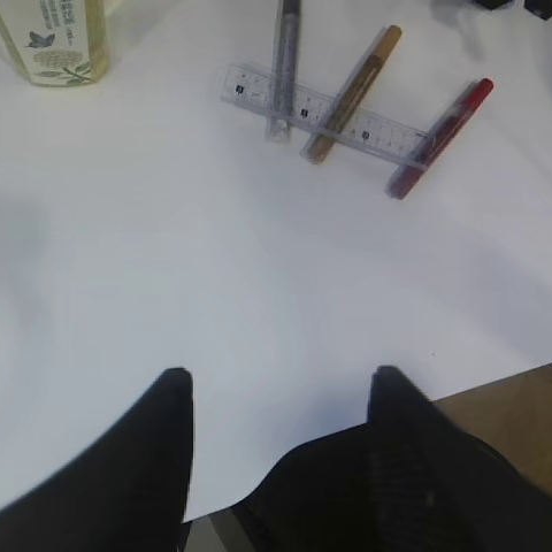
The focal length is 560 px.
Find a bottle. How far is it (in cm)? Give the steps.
Location: (55, 39)
Edges: (6, 43), (106, 43)
Apparent size = 106 - 6 = 100 px
True size ≈ 5.8 cm
Depth = focal length * true size / apparent size = 560 * 5.8 / 100 = 32.5 cm
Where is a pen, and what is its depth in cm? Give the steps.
Location: (476, 92)
Edges: (392, 195), (487, 79)
Apparent size = sqrt((487 - 392)^2 + (195 - 79)^2) = 150 px
True size ≈ 12.6 cm
Depth = focal length * true size / apparent size = 560 * 12.6 / 150 = 47.0 cm
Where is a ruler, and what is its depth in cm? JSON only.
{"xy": [369, 132], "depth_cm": 43.4}
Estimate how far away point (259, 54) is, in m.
0.43
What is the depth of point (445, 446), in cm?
8.6
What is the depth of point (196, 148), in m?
0.41
